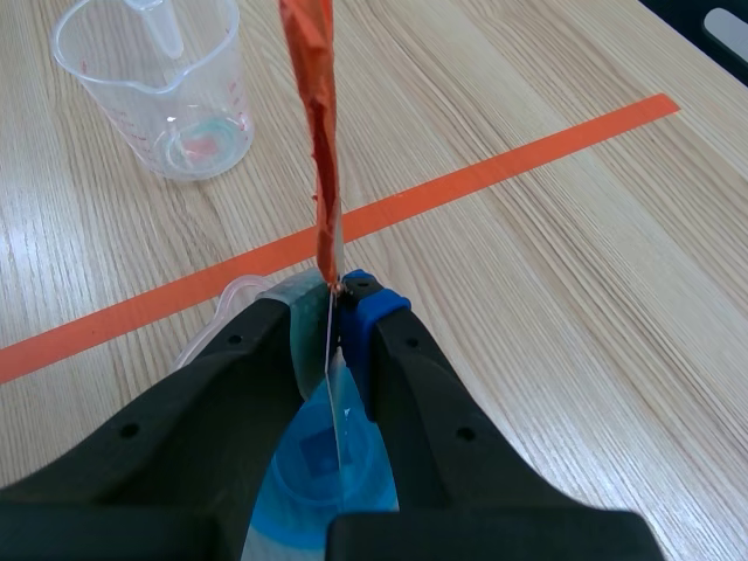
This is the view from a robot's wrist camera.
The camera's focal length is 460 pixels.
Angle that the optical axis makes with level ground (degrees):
63
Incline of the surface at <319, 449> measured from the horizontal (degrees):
18
